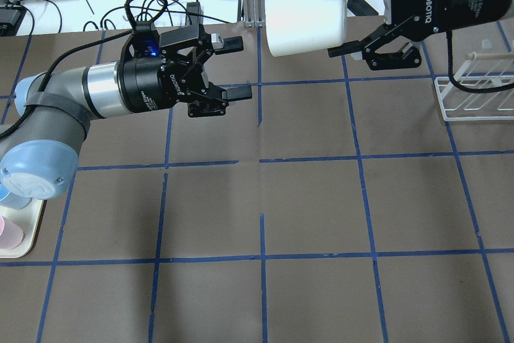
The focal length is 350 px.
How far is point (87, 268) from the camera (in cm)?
79.8
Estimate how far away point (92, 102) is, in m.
0.474
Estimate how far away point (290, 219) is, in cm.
81.7
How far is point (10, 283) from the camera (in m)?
0.790
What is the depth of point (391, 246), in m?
0.778
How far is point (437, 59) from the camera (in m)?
0.985
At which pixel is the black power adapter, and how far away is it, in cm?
(357, 5), 115.7 cm
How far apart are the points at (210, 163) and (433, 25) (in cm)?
60.9
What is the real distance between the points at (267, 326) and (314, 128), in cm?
48.8
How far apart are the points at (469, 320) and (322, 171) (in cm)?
43.5
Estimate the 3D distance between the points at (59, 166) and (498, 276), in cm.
85.4
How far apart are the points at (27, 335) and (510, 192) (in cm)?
112.6
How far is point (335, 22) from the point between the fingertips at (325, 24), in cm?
2.1
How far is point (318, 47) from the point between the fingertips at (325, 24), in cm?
2.7
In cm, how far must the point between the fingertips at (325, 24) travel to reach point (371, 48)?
6.1
